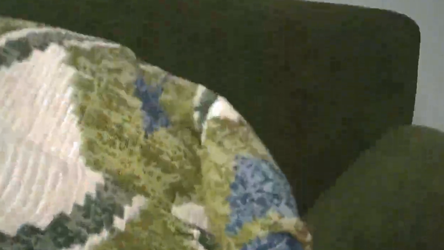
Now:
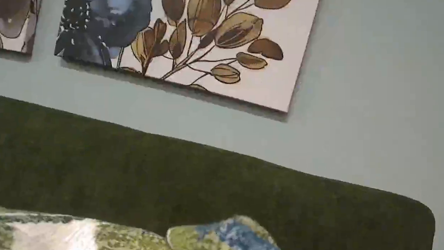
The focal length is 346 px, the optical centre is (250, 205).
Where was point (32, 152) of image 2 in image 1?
[62, 13]
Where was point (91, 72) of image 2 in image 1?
out of view
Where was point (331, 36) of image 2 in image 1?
out of view
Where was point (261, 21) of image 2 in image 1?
out of view
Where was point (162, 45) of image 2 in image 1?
out of view
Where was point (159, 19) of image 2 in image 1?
out of view
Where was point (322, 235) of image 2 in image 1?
[321, 43]
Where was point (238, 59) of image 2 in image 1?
out of view
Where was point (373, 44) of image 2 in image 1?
out of view
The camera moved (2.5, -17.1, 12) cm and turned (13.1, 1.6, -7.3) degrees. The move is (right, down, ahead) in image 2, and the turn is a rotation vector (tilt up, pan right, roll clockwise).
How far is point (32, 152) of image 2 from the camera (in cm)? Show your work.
Same point in image 1: (62, 13)
Lens distortion: too large to triangulate
Depth by eye ≈ 52.7 cm
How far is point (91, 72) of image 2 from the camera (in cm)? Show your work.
Same point in image 1: out of view, so can't triangulate
Depth by eye ≈ 85.6 cm
